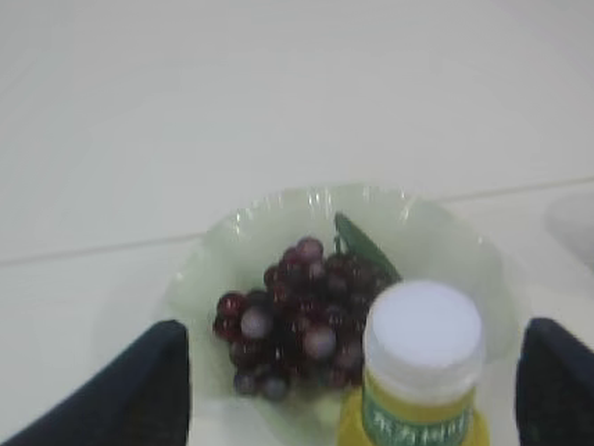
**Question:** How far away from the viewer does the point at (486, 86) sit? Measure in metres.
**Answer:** 0.715

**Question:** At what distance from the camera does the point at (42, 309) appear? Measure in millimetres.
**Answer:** 508

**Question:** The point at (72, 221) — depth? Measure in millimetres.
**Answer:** 578

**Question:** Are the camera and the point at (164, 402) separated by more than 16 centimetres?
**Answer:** nope

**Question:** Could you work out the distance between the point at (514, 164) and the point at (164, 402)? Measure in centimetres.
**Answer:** 55.7

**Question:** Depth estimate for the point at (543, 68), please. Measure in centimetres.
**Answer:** 73.8

